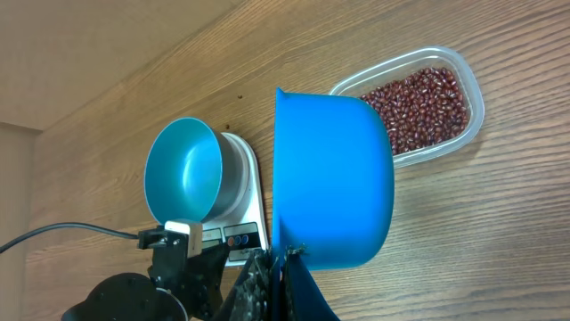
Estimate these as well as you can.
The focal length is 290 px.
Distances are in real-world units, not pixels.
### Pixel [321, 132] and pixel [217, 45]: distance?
About 546 mm apart.

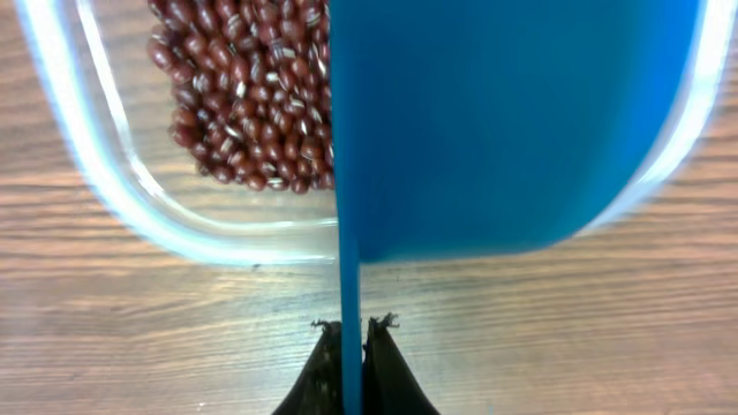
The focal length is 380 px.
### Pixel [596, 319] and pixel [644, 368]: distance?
About 43 mm apart.

